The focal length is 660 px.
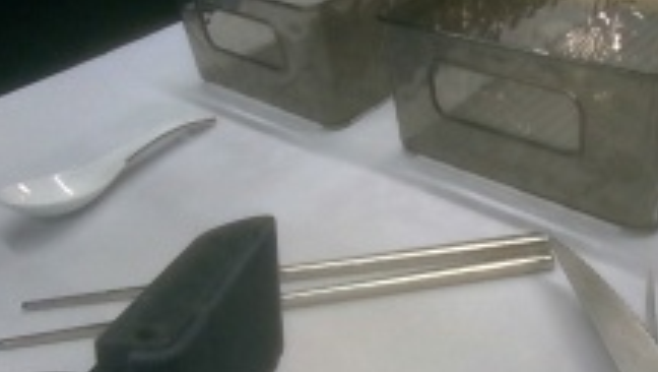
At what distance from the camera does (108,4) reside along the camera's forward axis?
78.2 centimetres

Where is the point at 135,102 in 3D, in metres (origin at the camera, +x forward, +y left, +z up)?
(0.492, 0.132, 0.058)

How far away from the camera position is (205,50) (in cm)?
47.2

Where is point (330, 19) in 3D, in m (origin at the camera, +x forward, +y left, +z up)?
(0.370, -0.002, 0.091)

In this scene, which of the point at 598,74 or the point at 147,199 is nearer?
the point at 598,74

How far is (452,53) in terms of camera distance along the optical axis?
30.1 cm

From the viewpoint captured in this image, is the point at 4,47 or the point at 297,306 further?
the point at 4,47

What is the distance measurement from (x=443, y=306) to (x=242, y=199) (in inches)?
5.45

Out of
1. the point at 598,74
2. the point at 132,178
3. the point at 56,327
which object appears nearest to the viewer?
the point at 598,74

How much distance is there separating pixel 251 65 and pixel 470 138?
172 millimetres

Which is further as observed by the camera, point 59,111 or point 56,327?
point 59,111

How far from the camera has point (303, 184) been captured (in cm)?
36.2

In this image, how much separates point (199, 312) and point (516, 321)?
0.647ft

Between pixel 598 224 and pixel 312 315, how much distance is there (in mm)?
133

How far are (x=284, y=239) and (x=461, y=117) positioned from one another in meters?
0.104

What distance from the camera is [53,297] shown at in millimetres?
325

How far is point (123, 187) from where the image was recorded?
1.303ft

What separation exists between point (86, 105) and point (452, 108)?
11.42 inches

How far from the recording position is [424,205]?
0.324 m

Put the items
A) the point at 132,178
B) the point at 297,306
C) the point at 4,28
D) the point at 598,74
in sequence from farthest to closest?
the point at 4,28 → the point at 132,178 → the point at 297,306 → the point at 598,74

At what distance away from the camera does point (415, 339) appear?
0.830 ft

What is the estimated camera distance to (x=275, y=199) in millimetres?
355

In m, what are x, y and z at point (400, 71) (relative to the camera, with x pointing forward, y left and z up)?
(0.336, -0.037, 0.058)
